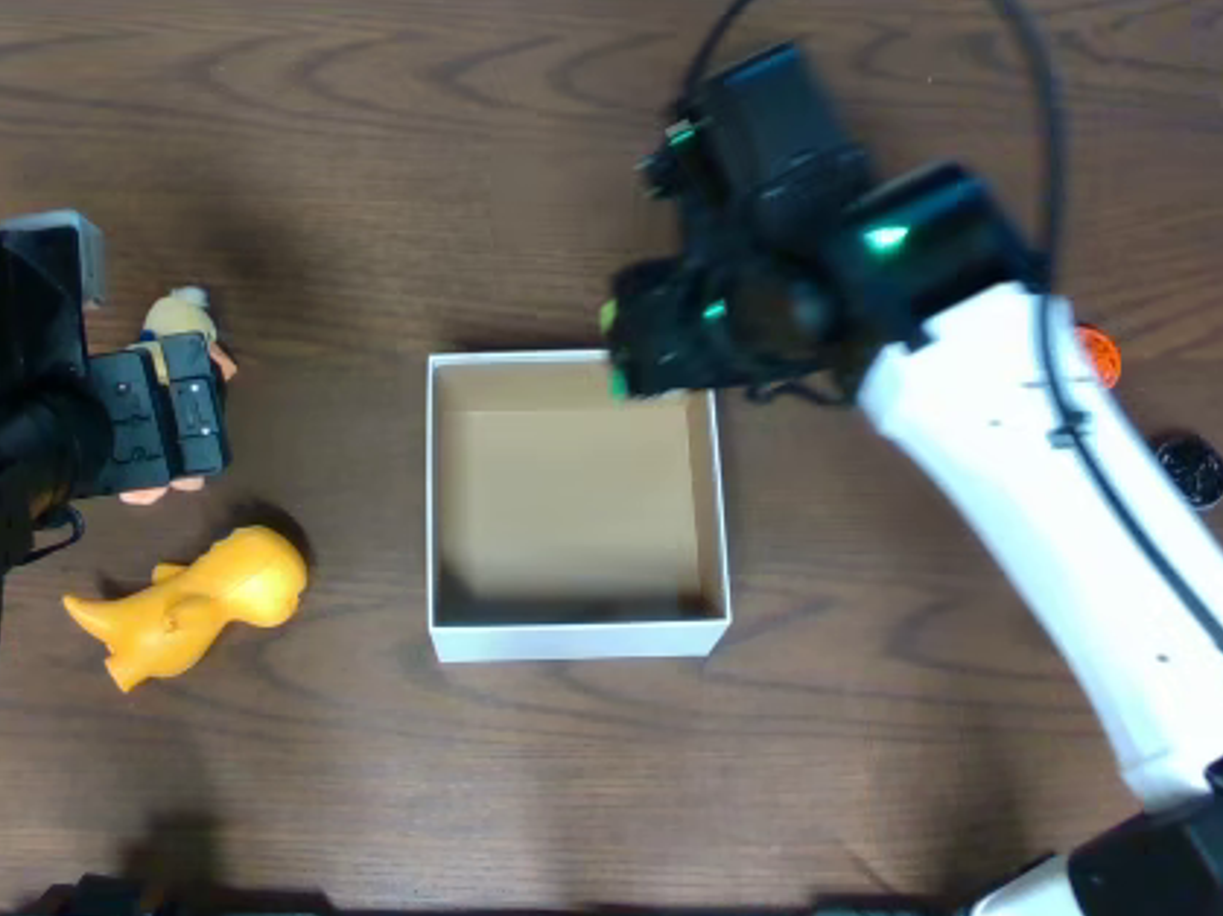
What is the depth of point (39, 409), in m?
0.557
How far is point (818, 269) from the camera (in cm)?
48.8
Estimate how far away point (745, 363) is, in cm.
63.2
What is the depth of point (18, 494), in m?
0.486
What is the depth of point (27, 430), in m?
0.539
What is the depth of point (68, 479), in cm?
57.1
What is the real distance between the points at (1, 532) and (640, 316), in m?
0.319
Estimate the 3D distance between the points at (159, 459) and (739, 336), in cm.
27.2
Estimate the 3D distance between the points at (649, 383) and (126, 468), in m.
0.250
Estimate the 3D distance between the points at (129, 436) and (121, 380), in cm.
2.6
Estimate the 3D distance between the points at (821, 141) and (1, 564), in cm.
35.6
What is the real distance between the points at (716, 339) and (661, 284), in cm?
4.5
